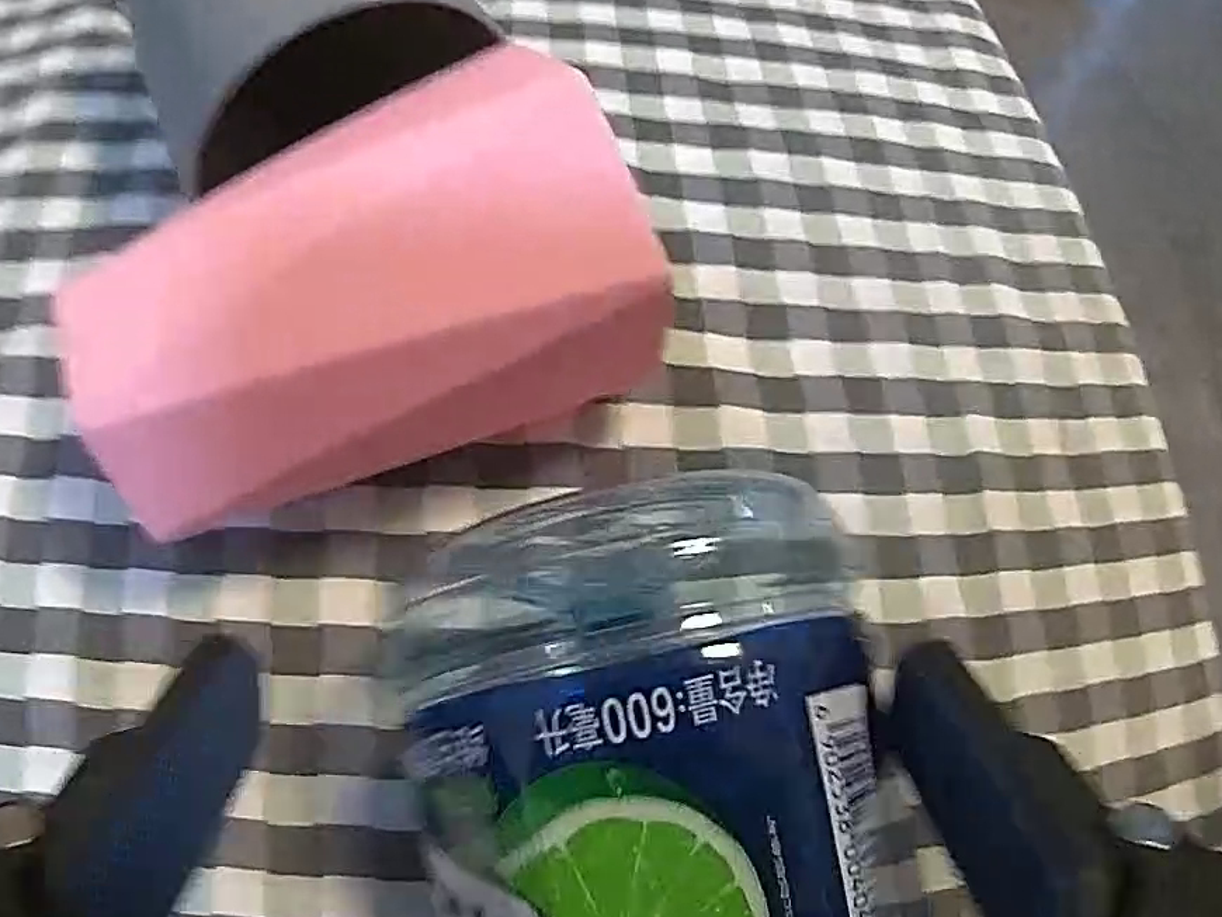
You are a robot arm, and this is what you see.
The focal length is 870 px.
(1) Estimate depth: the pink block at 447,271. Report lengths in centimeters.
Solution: 12.7 centimeters
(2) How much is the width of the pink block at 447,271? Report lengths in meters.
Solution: 0.057 meters
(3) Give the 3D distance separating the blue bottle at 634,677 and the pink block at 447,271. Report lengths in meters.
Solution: 0.066 meters
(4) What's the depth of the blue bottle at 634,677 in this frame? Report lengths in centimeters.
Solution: 9.2 centimeters
